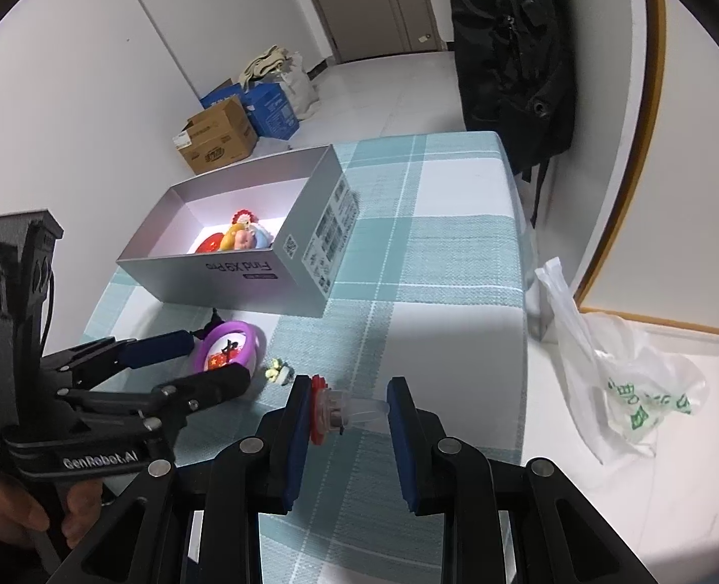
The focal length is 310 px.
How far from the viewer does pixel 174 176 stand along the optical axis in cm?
105.9

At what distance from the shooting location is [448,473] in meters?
0.068

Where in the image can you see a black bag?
(511, 56)

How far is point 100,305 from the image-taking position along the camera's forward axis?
0.291m

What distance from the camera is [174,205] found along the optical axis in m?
0.261

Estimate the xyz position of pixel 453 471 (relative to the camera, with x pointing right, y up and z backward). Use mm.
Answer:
(24, -45, -66)

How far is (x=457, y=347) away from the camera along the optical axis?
15.3 cm

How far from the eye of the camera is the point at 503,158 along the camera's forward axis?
232mm

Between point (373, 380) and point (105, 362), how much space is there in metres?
0.167

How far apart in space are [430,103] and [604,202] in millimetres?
1224

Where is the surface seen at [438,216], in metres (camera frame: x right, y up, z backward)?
(0.056, 0.053, -0.211)

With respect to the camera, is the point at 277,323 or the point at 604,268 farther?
the point at 604,268

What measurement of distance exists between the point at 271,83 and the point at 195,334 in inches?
55.94

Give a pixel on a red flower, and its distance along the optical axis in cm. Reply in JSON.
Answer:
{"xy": [331, 408], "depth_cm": 11.0}

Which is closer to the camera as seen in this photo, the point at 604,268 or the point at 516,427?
the point at 516,427

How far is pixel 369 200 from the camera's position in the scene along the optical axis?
24.4 centimetres

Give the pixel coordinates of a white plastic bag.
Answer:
(623,375)

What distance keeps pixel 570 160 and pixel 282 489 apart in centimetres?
52.4

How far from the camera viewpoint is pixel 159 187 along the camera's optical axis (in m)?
1.001

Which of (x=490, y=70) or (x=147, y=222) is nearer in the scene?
(x=147, y=222)
